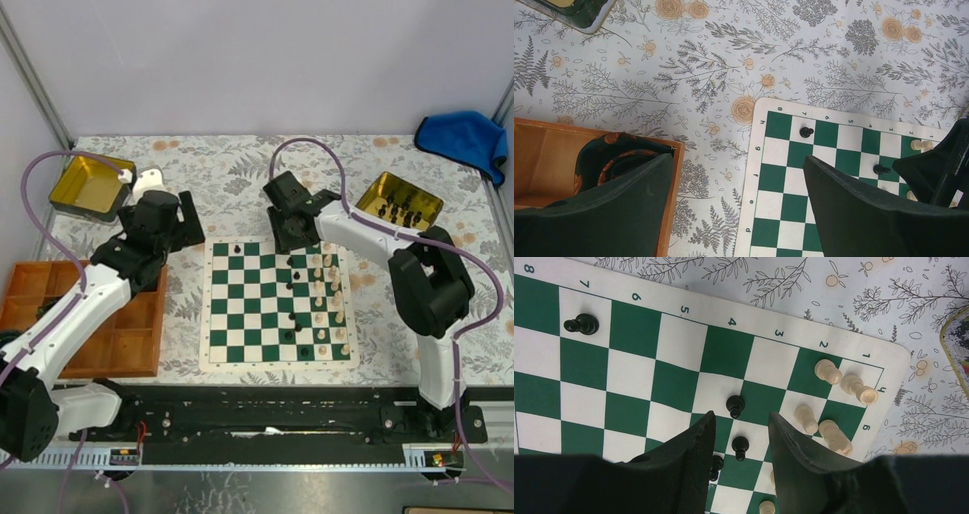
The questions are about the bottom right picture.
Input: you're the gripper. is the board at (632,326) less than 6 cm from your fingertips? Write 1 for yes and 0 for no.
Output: 0
